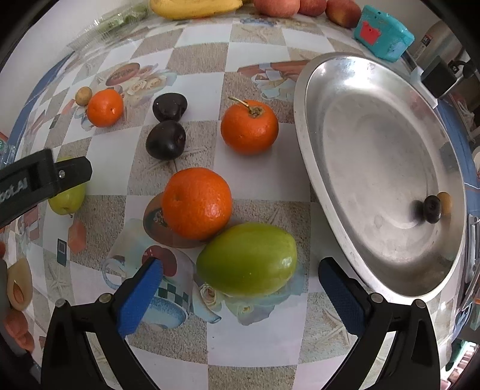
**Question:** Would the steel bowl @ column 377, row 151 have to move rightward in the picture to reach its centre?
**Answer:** No

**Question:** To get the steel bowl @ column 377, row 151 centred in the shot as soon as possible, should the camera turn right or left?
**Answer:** Right

